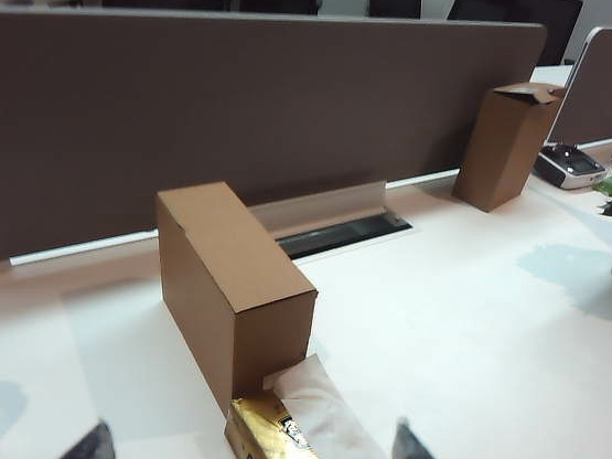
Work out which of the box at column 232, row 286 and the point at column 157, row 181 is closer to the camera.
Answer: The box at column 232, row 286.
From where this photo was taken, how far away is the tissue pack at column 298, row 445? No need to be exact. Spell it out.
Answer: Forty-seven centimetres.
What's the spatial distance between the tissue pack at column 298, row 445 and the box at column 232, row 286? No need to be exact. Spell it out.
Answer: Sixteen centimetres.
